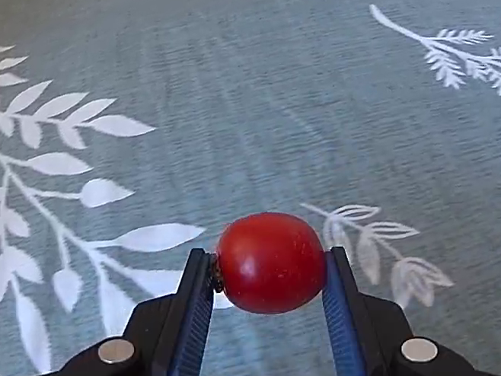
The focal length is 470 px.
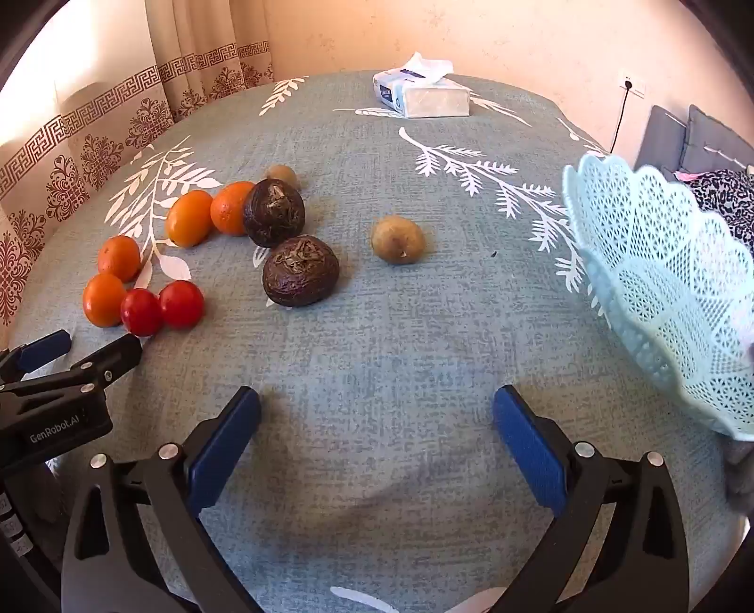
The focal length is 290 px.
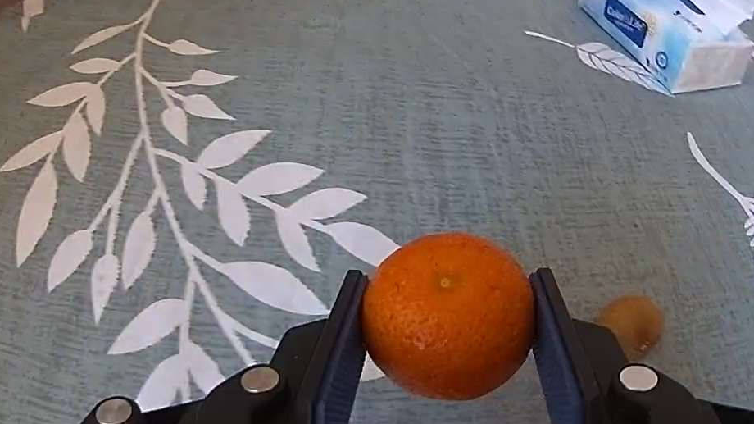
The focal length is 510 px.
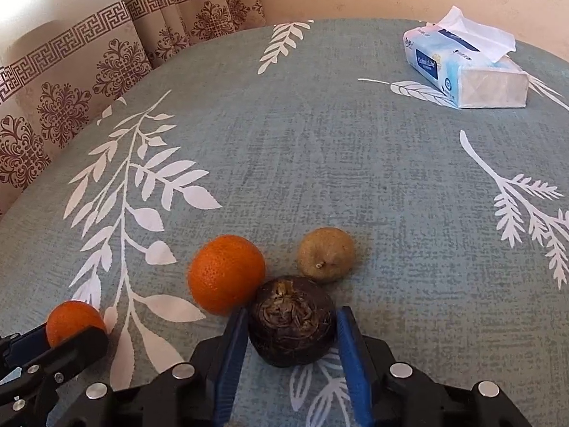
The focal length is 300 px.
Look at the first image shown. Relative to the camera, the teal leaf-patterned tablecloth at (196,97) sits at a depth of 28 centimetres.
